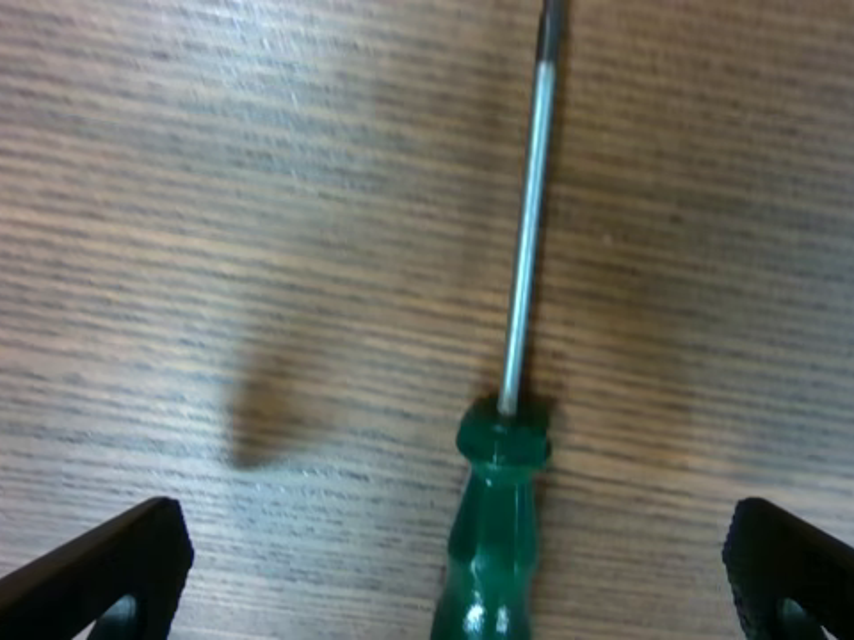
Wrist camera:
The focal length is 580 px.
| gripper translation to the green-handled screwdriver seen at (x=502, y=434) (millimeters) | 7 to the right, 16 up, 4 forward |
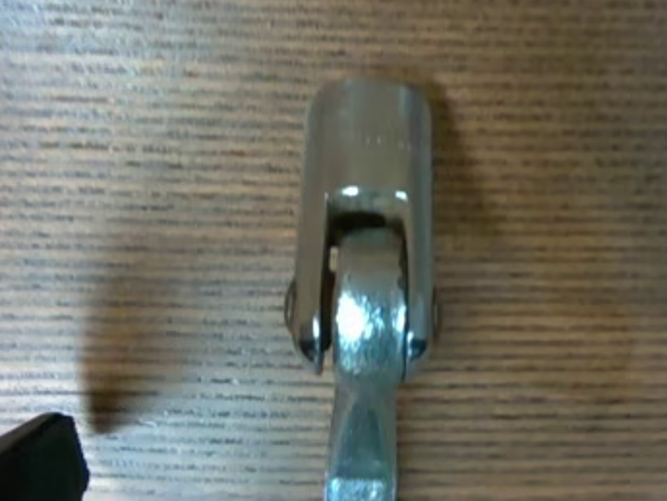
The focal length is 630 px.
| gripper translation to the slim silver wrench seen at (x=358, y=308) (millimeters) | 2 to the left, 35 up, 15 back |
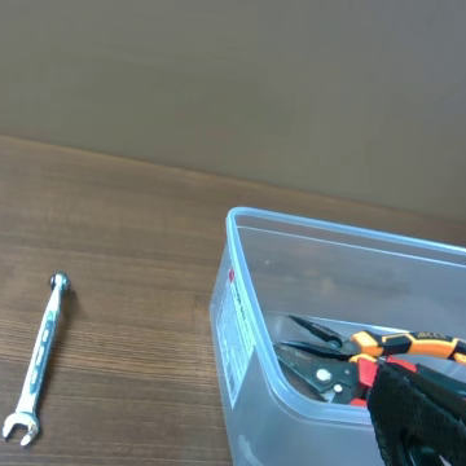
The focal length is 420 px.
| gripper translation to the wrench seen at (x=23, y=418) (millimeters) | 90 to the left, 135 down, 103 forward |
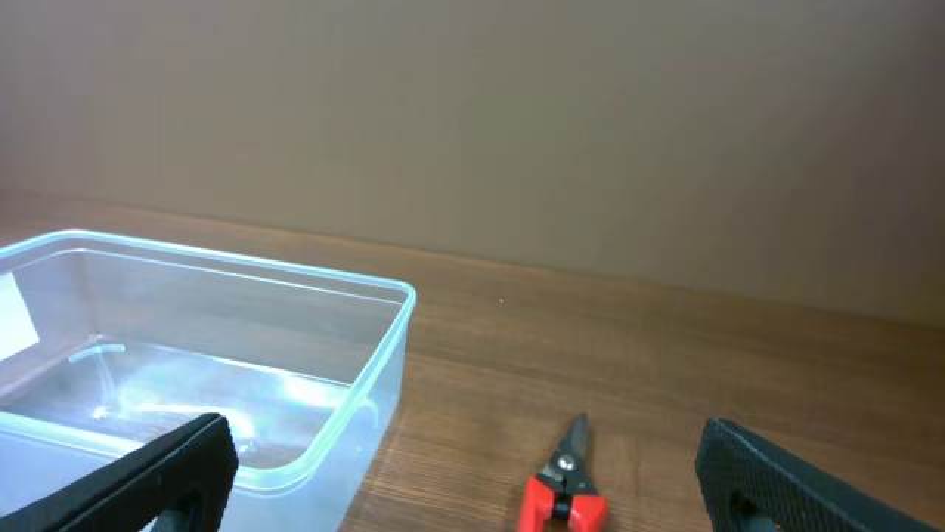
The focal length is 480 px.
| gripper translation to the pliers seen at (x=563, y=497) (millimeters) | 58 to the right, 181 down, 137 forward |
